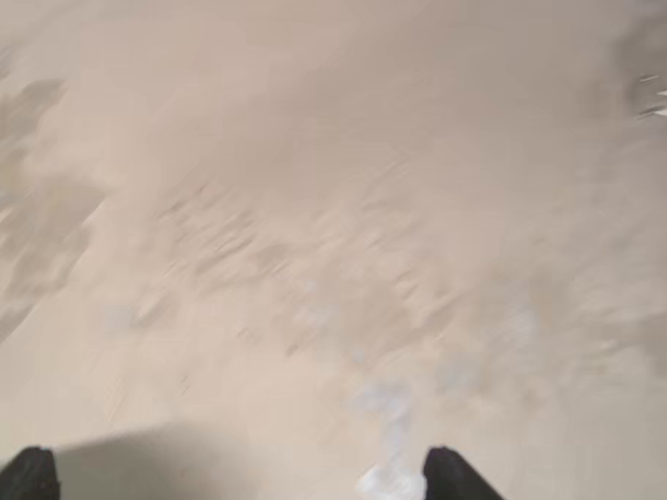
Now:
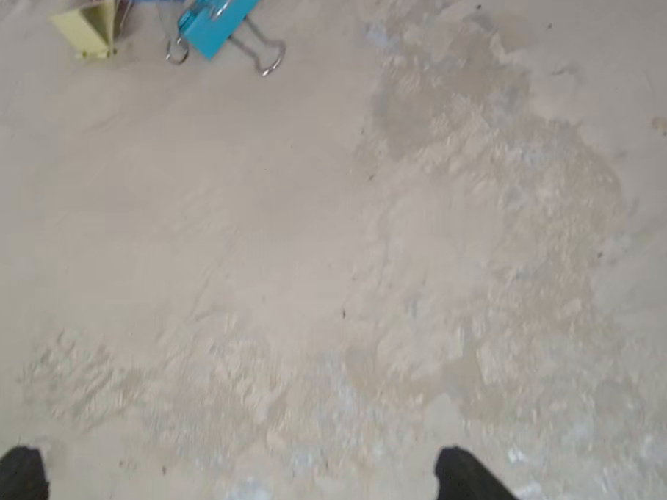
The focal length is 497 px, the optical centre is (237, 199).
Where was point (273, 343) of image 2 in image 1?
[449, 252]
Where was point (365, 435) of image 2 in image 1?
[537, 366]
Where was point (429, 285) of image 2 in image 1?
[642, 235]
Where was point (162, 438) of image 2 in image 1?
[297, 318]
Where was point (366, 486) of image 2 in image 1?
[526, 418]
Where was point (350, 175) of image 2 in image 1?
[573, 109]
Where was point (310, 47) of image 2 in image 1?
out of view
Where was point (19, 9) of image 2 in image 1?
out of view
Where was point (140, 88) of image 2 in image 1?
out of view
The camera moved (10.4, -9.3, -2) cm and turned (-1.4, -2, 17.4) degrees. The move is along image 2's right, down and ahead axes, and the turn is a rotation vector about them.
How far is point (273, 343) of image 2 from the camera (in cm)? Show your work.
Same point in image 1: (449, 252)
Lens distortion: small, but non-square pixels can throw off triangulation
Estimated depth ≈ 28.2 cm
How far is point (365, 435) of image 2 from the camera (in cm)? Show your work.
Same point in image 1: (537, 366)
Lens distortion: small, but non-square pixels can throw off triangulation
Estimated depth ≈ 26.0 cm
